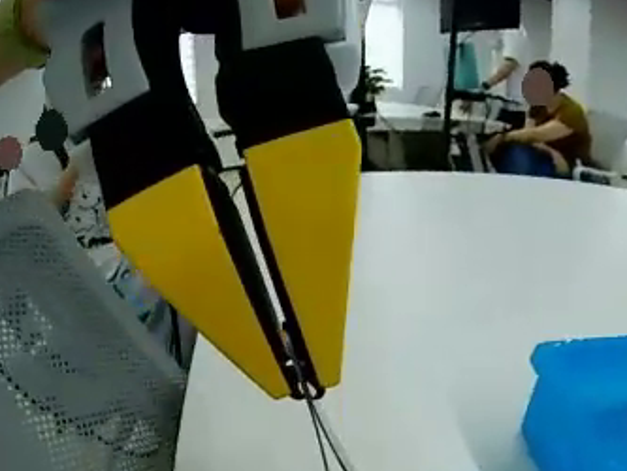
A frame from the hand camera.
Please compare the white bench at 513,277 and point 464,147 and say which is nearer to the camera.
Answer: the white bench at 513,277
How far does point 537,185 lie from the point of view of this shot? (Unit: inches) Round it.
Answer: 26 inches
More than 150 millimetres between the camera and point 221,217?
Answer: no
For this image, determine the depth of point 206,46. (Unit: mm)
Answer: 3829 millimetres
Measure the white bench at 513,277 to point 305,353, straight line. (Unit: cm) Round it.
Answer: 31 centimetres
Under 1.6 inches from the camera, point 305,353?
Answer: no
